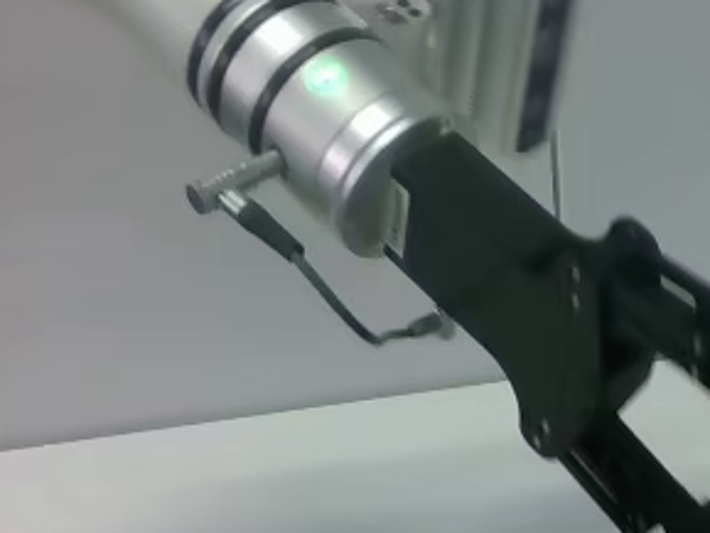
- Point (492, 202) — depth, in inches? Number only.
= 19.1
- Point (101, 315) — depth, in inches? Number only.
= 32.2
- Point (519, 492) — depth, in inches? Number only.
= 27.1
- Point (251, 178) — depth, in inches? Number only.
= 20.6
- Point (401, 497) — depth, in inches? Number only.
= 27.4
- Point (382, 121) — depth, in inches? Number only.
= 19.8
